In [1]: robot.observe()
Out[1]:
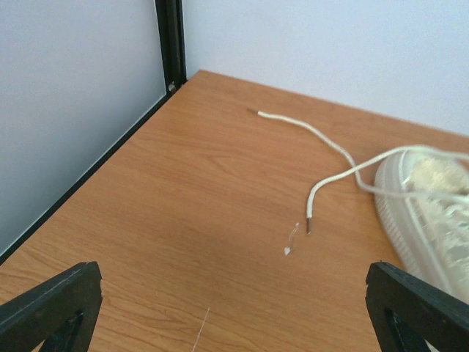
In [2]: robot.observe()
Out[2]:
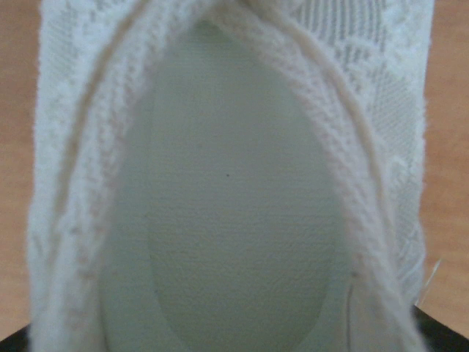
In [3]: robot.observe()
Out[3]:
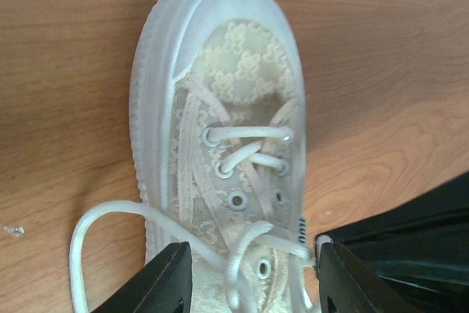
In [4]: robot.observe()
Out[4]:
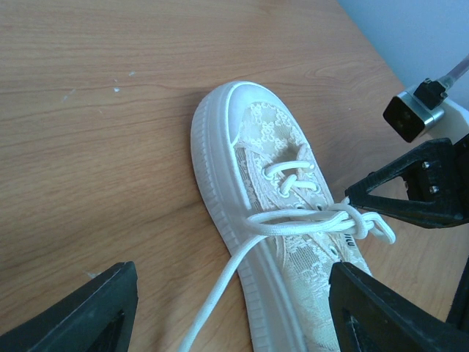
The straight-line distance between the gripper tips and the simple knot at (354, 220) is 10 cm.
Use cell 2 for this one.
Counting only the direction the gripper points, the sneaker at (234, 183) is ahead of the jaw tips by 1 cm.
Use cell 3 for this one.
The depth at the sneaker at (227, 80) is 17 cm.
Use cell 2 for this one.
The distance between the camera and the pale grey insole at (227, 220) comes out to 9 cm.
